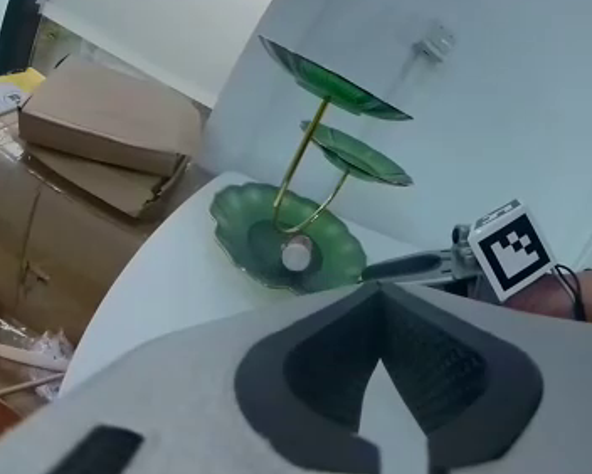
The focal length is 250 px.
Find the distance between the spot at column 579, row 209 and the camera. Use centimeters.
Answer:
That's 86.9 centimeters.
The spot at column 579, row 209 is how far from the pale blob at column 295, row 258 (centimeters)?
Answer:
Close to 162.8 centimeters.
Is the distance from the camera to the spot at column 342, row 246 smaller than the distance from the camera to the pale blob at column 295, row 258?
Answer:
No.
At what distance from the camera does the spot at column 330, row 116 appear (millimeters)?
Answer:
About 538 millimeters from the camera.
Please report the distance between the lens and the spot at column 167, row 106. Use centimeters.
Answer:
43.6 centimeters.
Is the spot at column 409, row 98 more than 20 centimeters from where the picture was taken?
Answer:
Yes.
